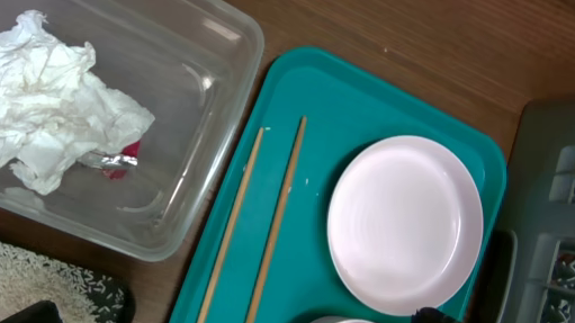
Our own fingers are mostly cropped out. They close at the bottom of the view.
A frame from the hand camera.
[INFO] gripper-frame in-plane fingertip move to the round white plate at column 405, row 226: right by 18.2 cm / down by 13.5 cm
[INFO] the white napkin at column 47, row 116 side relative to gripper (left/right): left
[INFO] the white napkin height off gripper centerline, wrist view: up by 0.4 cm
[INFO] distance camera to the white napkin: 26.8 cm
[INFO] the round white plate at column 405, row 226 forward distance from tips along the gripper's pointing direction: 26.7 cm
